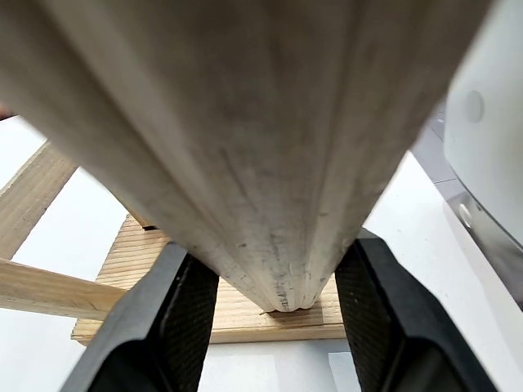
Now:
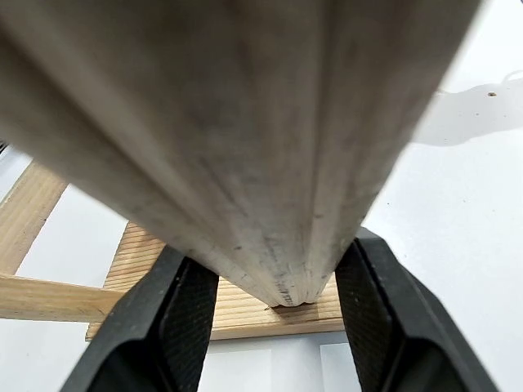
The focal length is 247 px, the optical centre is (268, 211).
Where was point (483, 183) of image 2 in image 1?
hidden
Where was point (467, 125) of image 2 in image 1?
hidden
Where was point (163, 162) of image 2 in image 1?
moved
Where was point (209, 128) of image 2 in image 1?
moved
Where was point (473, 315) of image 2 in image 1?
hidden
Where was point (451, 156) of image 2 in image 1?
hidden
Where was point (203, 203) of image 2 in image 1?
moved
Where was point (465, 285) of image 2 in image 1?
hidden
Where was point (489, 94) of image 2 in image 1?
hidden
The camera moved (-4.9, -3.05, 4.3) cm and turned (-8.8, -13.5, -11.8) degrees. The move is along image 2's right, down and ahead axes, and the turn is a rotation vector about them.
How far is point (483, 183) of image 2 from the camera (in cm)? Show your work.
Match in image 1: hidden, so can't triangulate
Estimated depth ≈ 20.7 cm
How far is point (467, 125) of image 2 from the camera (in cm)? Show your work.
Match in image 1: hidden, so can't triangulate
Estimated depth ≈ 24.4 cm
